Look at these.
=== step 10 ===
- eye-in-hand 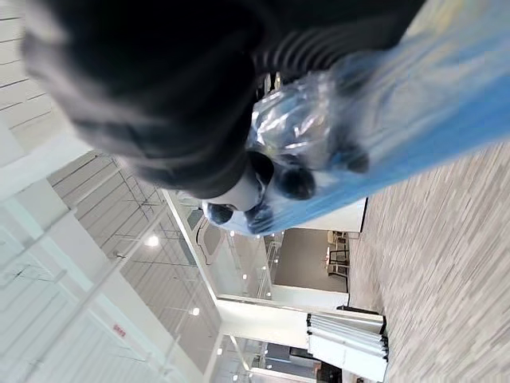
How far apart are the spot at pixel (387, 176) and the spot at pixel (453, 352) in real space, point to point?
196cm
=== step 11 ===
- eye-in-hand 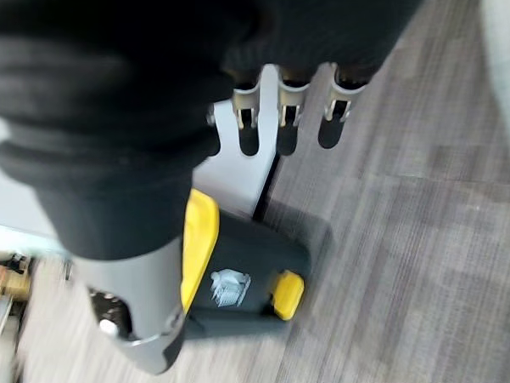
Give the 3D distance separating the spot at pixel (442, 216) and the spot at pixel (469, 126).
20cm
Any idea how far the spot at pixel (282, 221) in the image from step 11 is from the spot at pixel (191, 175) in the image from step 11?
78cm
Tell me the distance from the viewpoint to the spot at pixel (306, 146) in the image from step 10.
9cm
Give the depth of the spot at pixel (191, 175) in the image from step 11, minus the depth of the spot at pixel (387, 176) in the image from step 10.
-2cm
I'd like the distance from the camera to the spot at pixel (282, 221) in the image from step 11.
83cm
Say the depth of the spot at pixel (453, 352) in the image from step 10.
142cm
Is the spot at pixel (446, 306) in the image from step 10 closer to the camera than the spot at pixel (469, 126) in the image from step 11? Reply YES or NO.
NO
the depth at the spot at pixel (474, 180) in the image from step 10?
136cm
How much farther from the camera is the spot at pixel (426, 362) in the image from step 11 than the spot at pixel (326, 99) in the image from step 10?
40cm
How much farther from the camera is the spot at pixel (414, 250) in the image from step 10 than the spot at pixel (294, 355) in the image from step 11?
143cm
